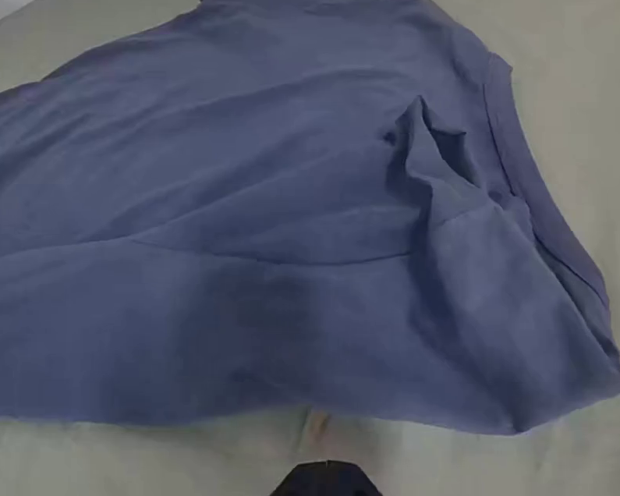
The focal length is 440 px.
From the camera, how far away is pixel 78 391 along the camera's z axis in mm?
186

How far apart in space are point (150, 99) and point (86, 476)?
0.912 ft

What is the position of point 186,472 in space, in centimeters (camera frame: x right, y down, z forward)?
(-5.3, 9.3, 16.5)

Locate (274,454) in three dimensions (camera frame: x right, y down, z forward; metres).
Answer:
(-0.014, 0.082, 0.163)

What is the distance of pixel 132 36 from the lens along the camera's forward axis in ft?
1.428

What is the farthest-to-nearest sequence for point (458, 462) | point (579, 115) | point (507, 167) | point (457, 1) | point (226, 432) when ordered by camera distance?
point (457, 1), point (579, 115), point (507, 167), point (226, 432), point (458, 462)

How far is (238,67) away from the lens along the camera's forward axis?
331 mm

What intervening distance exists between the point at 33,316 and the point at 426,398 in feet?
0.671

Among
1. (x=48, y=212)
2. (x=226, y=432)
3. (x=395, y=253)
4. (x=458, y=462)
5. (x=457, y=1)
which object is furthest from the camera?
(x=457, y=1)

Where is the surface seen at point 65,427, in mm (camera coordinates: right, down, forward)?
(-120, 85, 183)

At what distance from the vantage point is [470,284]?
6.79 inches

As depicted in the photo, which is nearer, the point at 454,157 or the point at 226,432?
the point at 226,432

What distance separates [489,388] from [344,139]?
0.154m

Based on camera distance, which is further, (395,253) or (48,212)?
(48,212)

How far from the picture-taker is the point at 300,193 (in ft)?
0.736

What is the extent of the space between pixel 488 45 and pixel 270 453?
314 millimetres

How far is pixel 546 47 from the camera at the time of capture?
0.293 meters

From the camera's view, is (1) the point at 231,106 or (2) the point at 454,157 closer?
(2) the point at 454,157

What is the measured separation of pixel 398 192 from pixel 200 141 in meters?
0.136

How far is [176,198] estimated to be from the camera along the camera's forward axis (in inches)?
9.61

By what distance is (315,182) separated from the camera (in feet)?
0.745

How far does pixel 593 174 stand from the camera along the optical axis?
21.3 centimetres

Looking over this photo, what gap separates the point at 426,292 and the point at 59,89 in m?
0.421
